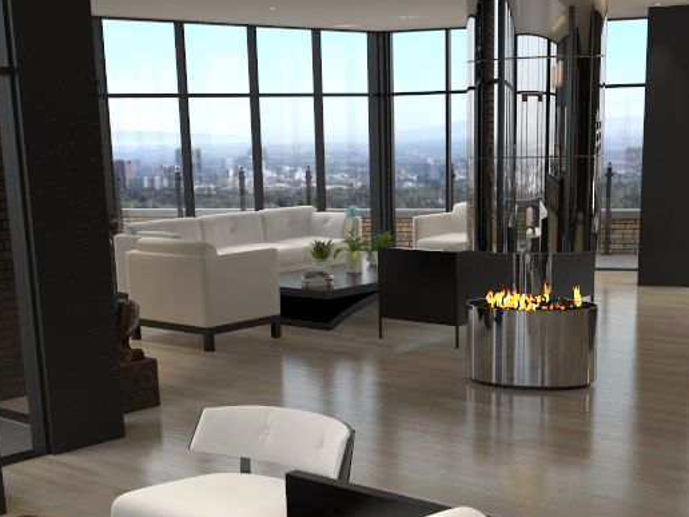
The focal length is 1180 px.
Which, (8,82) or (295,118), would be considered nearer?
(8,82)

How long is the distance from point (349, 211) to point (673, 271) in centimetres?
352

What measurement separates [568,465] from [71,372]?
8.99 ft

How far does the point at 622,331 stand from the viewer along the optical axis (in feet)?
32.0

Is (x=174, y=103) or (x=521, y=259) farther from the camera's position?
(x=174, y=103)

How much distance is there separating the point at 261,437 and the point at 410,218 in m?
10.2

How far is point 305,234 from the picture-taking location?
1312 cm

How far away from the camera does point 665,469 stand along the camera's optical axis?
5849mm

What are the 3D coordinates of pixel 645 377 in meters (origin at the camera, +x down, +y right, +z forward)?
(0.81, 2.05, 8.01)

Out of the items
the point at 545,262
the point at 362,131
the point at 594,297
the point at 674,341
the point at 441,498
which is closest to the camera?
the point at 441,498

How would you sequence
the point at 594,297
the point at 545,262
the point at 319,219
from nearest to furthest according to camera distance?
1. the point at 545,262
2. the point at 594,297
3. the point at 319,219

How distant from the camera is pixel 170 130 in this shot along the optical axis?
12155 millimetres

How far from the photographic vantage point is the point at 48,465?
6.23m

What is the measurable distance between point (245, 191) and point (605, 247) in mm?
4192

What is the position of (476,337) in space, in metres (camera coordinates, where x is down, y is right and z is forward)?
(0.53, 0.88, 7.89)

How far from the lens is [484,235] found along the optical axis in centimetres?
776

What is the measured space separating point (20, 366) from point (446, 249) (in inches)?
154

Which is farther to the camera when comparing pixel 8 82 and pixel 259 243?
pixel 259 243

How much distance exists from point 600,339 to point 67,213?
185 inches

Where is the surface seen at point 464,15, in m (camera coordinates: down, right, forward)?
(-2.42, 1.21, 12.49)

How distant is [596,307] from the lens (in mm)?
7701

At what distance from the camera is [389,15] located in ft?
40.2

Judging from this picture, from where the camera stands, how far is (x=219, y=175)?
1267 cm
